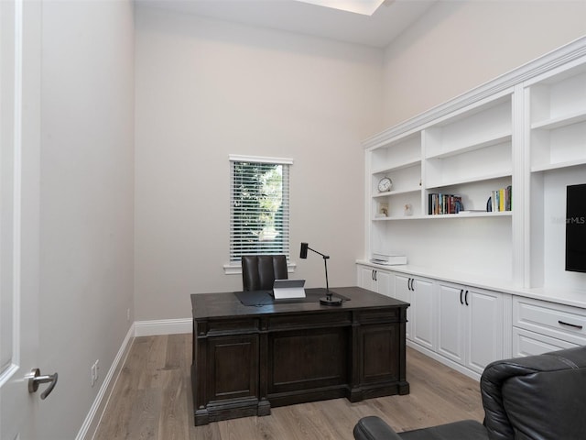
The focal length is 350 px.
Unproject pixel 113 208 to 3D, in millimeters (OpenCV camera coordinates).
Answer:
(-1605, -102, 3133)

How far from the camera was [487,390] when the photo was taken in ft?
3.34

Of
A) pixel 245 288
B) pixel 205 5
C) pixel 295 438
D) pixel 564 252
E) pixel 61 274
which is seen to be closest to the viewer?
pixel 61 274

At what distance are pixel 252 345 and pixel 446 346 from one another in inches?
84.7

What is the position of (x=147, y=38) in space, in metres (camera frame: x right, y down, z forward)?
(-1.88, -2.35, 4.55)

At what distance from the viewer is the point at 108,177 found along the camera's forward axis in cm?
293

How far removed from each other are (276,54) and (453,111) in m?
2.67

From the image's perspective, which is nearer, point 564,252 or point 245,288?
point 564,252

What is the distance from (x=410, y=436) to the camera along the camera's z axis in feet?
4.71

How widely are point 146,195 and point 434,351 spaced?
390 centimetres

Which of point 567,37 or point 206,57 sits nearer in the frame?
point 567,37

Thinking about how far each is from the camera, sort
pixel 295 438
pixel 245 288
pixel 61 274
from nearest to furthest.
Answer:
pixel 61 274
pixel 295 438
pixel 245 288

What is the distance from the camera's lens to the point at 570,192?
2.73 m

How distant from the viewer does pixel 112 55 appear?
3.04 meters

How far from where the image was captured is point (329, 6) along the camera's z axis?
15.3 feet

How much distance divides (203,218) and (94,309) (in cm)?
238

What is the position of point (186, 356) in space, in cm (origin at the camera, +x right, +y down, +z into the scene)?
(-117, 149, 385)

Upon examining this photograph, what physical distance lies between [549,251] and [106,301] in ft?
12.3

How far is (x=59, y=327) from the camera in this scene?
1.75 m

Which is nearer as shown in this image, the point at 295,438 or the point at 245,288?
the point at 295,438

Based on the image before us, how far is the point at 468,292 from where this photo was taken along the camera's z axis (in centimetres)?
336

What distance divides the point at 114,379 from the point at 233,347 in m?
1.31

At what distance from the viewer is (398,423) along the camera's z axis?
2.54m
